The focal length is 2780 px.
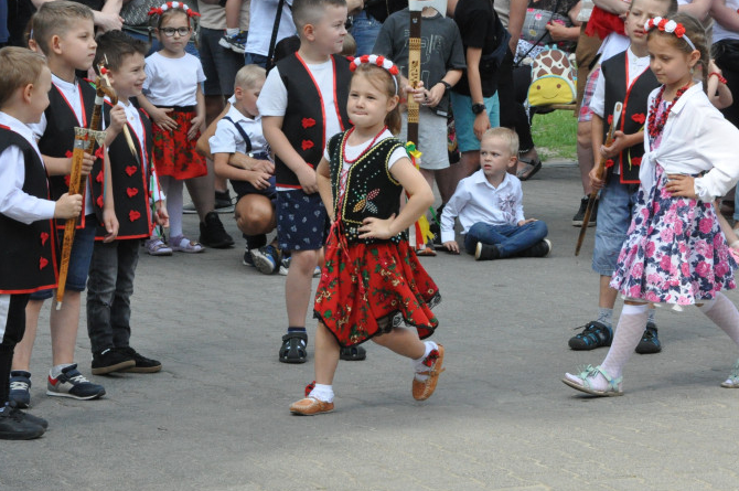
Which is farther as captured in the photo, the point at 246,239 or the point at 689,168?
the point at 246,239

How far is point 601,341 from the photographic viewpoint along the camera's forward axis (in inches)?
603

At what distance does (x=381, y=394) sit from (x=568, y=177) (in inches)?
558

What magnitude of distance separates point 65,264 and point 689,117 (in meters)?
3.06

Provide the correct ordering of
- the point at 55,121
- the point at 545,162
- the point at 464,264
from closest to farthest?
the point at 55,121 → the point at 464,264 → the point at 545,162

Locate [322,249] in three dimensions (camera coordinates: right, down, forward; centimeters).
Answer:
(-25, 2, 1502)

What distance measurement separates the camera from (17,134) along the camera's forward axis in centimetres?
1166

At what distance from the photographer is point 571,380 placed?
13178 millimetres

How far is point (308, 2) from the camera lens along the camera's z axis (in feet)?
48.0

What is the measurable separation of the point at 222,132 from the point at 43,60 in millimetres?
7706

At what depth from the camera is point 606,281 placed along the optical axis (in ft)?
50.6

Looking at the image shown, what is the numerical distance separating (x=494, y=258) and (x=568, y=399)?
7.19m

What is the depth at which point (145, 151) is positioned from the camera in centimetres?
1432

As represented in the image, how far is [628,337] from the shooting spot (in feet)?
43.5

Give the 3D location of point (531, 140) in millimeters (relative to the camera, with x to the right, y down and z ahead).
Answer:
(1518, -985, 26219)

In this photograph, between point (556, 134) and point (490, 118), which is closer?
point (490, 118)

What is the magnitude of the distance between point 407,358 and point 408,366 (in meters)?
0.06

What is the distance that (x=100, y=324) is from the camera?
1409 cm

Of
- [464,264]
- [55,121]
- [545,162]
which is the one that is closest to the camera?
[55,121]

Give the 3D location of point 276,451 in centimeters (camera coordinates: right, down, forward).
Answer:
(-39, 85, 1151)

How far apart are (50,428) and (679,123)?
334 cm

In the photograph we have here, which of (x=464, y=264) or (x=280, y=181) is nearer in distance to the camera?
(x=280, y=181)

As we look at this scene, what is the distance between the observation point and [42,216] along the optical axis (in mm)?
11559
